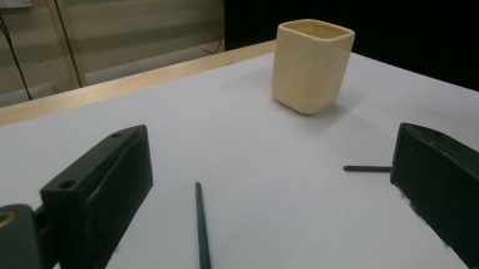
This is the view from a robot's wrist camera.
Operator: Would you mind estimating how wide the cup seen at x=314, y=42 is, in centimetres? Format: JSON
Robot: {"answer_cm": 9.6}
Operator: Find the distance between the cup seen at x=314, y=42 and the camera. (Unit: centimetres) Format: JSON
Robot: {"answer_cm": 32.3}
